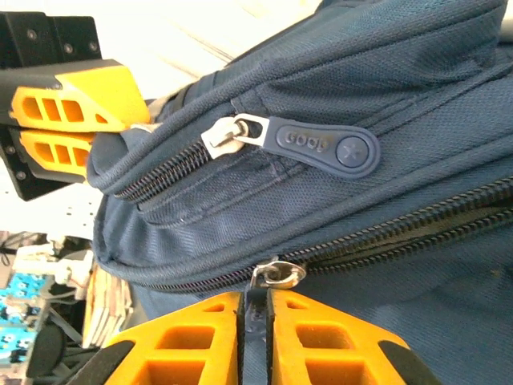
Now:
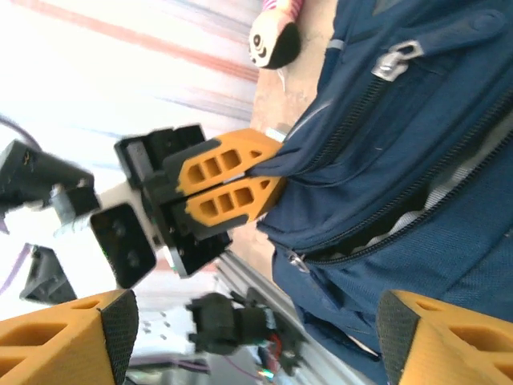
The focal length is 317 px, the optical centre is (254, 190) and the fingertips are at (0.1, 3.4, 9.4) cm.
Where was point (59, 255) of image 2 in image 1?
out of view
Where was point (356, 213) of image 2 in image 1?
[173, 278]
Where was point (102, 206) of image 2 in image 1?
out of view
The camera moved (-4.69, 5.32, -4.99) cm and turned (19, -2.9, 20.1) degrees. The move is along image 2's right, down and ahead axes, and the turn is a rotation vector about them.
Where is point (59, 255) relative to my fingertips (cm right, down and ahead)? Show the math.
Same point in image 1: out of view, so can't triangulate
Depth by eye ≈ 15.1 cm
Right of the camera = (x − centre x) × depth / focal length = (59 − 254) × 15.1 / 317 = -9.3 cm
Down from the camera = (y − centre y) × depth / focal length = (255 − 190) × 15.1 / 317 = 3.1 cm
Offset = (right, down, depth) − fingertips = (-9.3, 3.1, 15.1) − (0.1, 3.4, 9.4) = (-9.4, -0.3, 5.7) cm
Is that point where the fingertips would close? no
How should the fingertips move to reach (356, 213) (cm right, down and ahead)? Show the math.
Same point in image 1: (173, 278)
Lens distortion: small
With the camera's turn undone = (173, 278) rotated by (-19, 2.9, -20.1) degrees = (238, 430)
Parallax in y = 430 − 213 = 217 px
Pixels from centre = 430 − 190 = 240 px
Depth = (focal length × move down − pixels from centre × move ahead) / parallax = (317 × 5.32 − 240 × (-4.99)) / 217 = (1686.44 − (-1197.6)) / 217 = 2884.04 / 217 = 13.3 cm
Right of the camera = (x − centre x) × depth / focal length = (356 − 254) × 13.3 / 317 = 4.3 cm
Down from the camera = (y − centre y) × depth / focal length = (213 − 190) × 13.3 / 317 = 1.0 cm
Offset = (right, down, depth) − fingertips = (4.3, 1.0, 13.3) − (0.1, 3.4, 9.4) = (4.2, -2.4, 3.9) cm
Is that point where the fingertips would close? no
